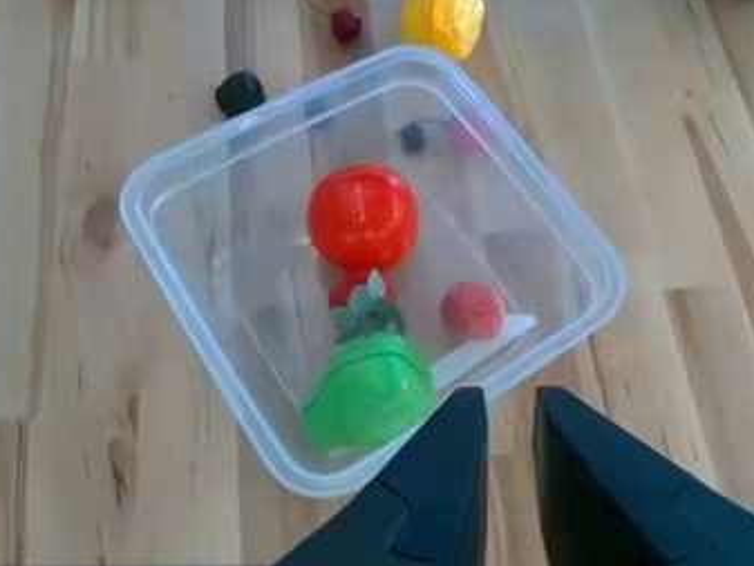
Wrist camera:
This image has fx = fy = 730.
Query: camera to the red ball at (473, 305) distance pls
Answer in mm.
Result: 370 mm.
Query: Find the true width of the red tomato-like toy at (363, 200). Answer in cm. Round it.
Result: 5 cm.
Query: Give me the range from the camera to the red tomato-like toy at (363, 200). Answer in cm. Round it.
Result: 34 cm.
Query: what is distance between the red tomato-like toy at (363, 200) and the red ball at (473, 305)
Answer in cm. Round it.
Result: 8 cm.
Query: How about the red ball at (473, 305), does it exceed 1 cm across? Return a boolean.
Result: True
